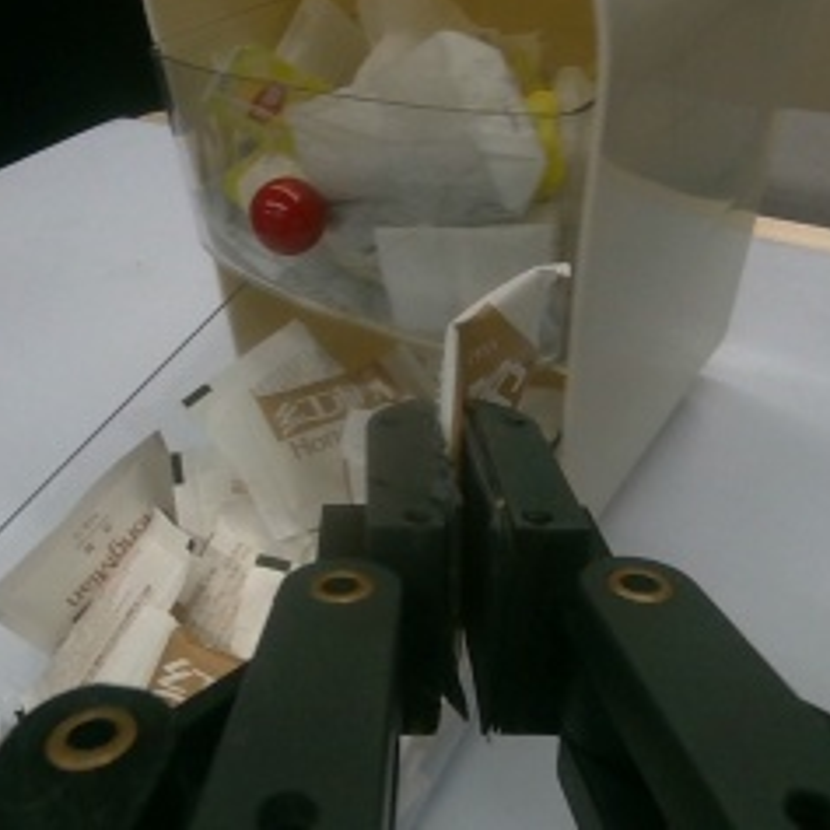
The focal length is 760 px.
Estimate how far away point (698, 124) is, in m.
0.18
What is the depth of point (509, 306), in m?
0.13
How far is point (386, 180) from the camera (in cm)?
16.2
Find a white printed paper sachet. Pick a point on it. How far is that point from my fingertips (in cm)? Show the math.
Where the fingertips would meet: pixel (433, 454), depth: about 11.2 cm
White printed paper sachet: pixel (36, 600), depth: about 21.3 cm
Ahead = object depth - fingertip depth = 21.3 - 11.2 = 10.1 cm
Right of the fingertips: about -10.3 cm
Down from the fingertips: about 4.7 cm
Distance = sqrt(ahead^2 + right^2 + down^2) = sqrt(10.1^2 + (-10.3)^2 + 4.7^2) = 15.2 cm
